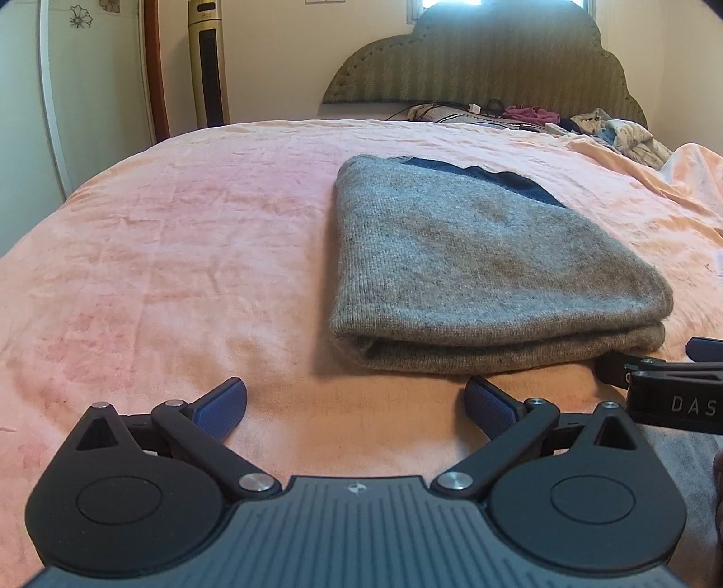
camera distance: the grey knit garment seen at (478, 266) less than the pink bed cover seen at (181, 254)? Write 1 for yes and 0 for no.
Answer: 1
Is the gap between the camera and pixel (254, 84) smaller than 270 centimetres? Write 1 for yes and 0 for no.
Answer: 1
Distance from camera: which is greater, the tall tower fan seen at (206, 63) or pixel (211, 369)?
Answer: The tall tower fan seen at (206, 63).
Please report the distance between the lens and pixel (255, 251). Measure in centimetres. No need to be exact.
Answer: 24 centimetres.
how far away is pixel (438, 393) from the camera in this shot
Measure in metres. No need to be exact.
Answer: 0.14 metres.
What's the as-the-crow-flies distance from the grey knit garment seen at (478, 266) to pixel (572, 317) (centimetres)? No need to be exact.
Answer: 6 centimetres.
